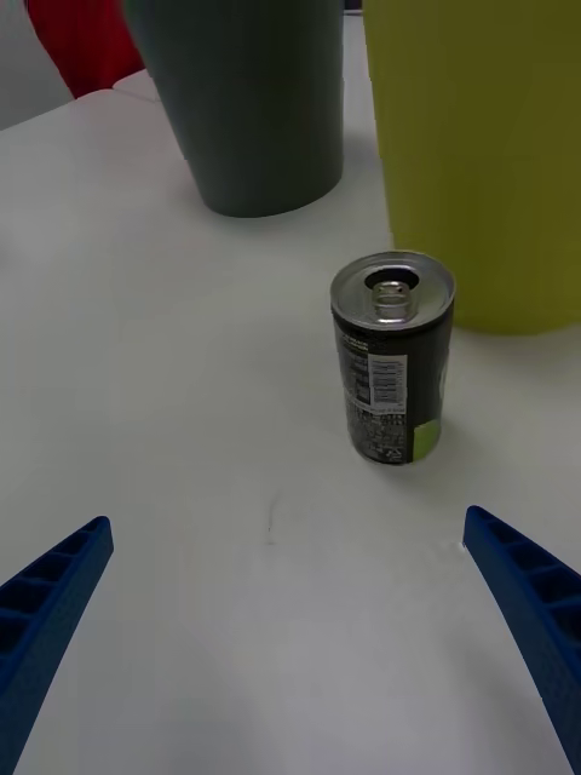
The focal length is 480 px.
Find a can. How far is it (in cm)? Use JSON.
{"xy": [392, 329], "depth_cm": 18.7}
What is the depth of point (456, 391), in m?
0.287
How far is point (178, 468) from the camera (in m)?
0.276
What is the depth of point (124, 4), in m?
0.361
